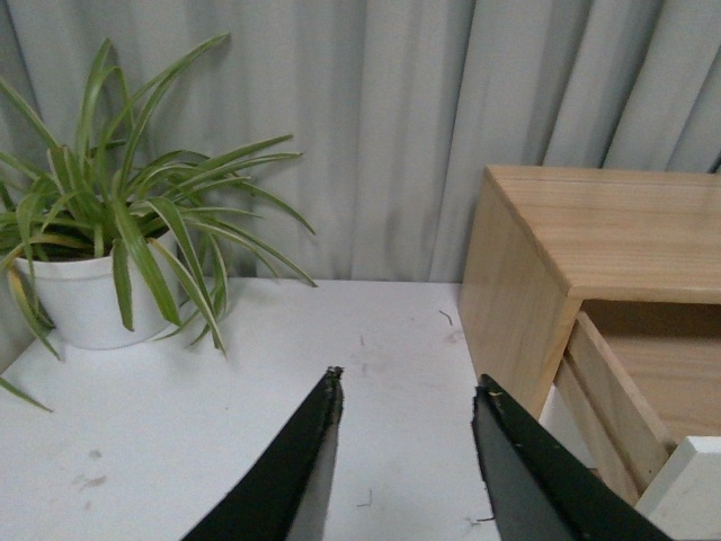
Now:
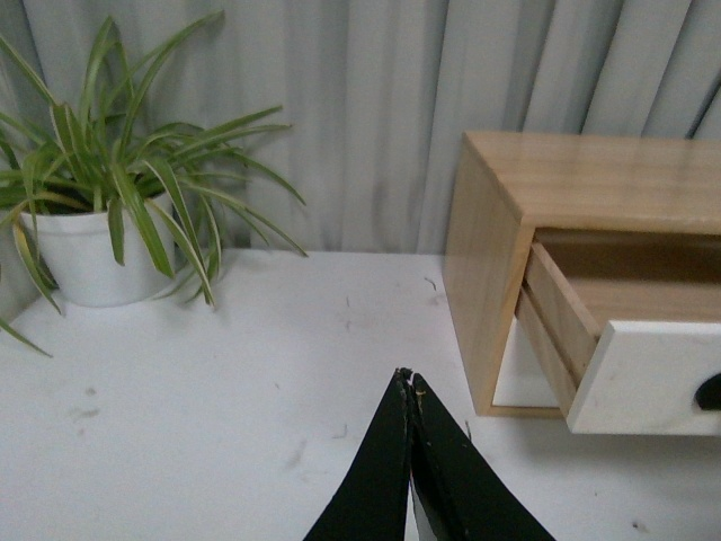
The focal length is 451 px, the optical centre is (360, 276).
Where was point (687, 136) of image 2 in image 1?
[710, 171]
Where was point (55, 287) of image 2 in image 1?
[52, 327]
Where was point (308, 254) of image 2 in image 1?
[317, 283]
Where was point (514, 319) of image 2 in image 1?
[552, 387]
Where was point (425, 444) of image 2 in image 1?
on the gripper
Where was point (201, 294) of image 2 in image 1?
[208, 335]
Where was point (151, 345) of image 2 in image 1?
[158, 395]
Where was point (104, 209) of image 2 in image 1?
[106, 252]
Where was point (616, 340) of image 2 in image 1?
[697, 460]
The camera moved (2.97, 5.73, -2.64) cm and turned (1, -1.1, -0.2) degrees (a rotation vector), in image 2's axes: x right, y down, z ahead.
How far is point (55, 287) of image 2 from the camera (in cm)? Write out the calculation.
Same point in image 1: (52, 327)
Lens distortion: small
With the camera's turn undone = (52, 327) rotated by (-1, 1.1, 0.2) degrees = (64, 333)
Disparity in y = 333 - 287 = 46 px
Pixels from centre = 333 - 276 = 57 px
Depth = (focal length × move down - pixels from centre × move ahead) / disparity = (451 × 5.73 - 57 × (-2.64)) / 46 = (2584.23 - (-150.48)) / 46 = 2734.71 / 46 = 59.5 cm
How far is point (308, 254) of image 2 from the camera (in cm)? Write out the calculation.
Same point in image 1: (317, 283)
Lens distortion: small
With the camera's turn undone = (317, 283) rotated by (-1, 1.1, 0.2) degrees = (326, 291)
Disparity in y = 291 - 254 = 37 px
Pixels from centre = 291 - 276 = 15 px
Depth = (focal length × move down - pixels from centre × move ahead) / disparity = (451 × 5.73 - 15 × (-2.64)) / 37 = (2584.23 - (-39.6)) / 37 = 2623.83 / 37 = 70.9 cm
